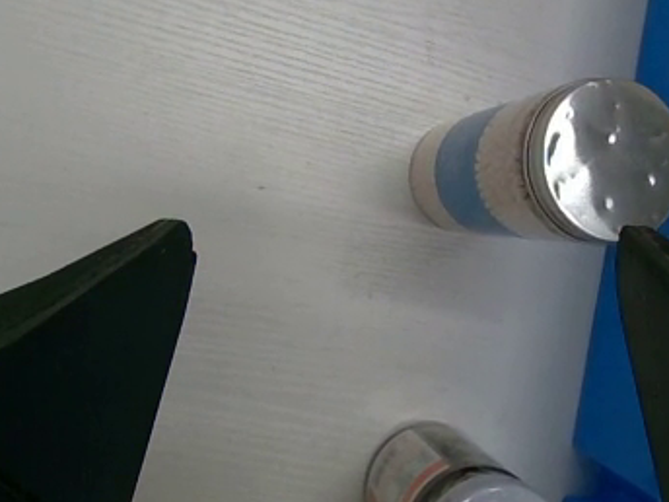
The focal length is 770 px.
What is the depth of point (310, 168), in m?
0.378
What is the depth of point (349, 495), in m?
0.372
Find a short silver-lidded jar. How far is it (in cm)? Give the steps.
Location: (582, 158)
Edge pixels: (548, 92), (548, 236)
Size in pixels = 236 - 92 = 144 px
Real size: about 5.0 cm
Distance = focal length * real size / size in pixels = 770 * 5.0 / 144 = 26.7 cm
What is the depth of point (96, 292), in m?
0.110
